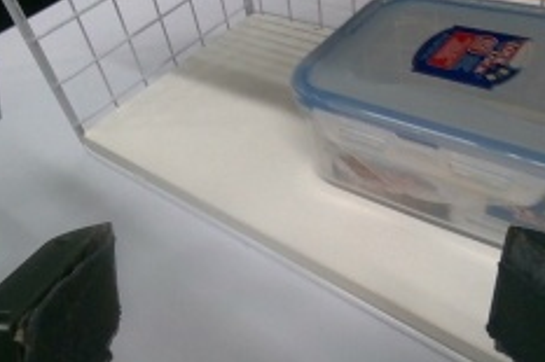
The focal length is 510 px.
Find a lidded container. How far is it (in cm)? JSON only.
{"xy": [497, 117], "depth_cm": 16.3}
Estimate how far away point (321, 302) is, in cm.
20.6
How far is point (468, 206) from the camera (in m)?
0.18
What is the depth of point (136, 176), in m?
0.28
